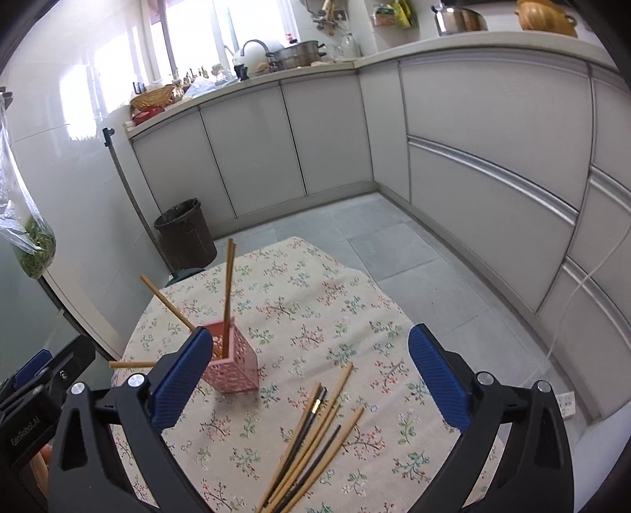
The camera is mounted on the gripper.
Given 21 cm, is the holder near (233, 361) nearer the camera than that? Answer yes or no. No.
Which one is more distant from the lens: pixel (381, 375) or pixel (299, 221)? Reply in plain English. The more distant is pixel (299, 221).
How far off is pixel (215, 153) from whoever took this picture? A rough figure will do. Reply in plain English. 105 cm or so.
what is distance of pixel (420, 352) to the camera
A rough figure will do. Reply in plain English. That's 9 cm.
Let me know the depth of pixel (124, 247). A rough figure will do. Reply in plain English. Somewhere near 75 cm.
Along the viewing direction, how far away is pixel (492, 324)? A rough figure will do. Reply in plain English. About 57 cm from the camera.
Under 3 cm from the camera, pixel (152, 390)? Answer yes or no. No.
